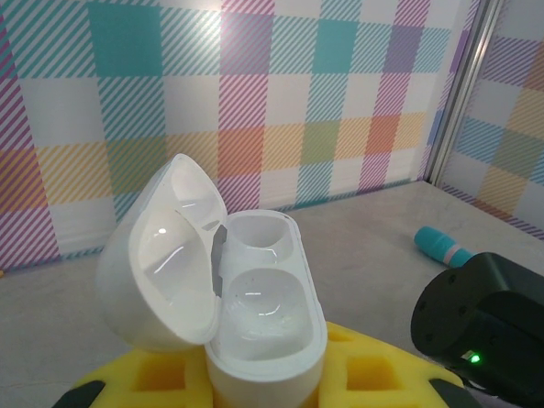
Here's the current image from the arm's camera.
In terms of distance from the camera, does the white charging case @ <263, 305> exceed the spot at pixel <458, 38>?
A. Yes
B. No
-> B.
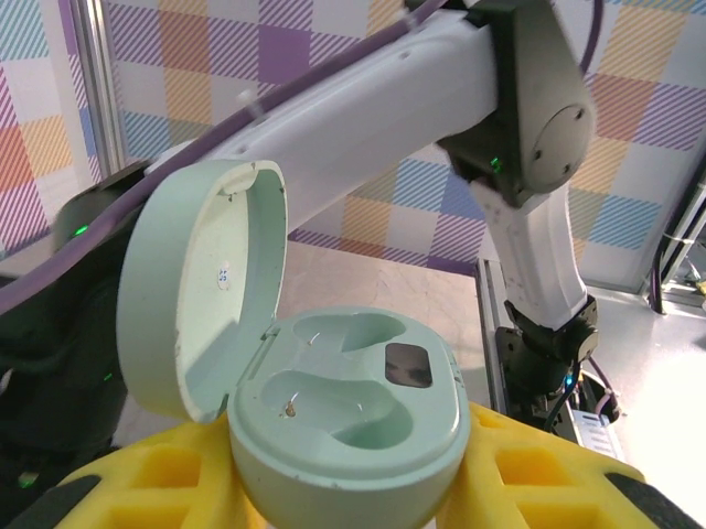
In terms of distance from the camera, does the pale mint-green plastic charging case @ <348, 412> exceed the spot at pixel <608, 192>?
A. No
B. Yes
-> A.
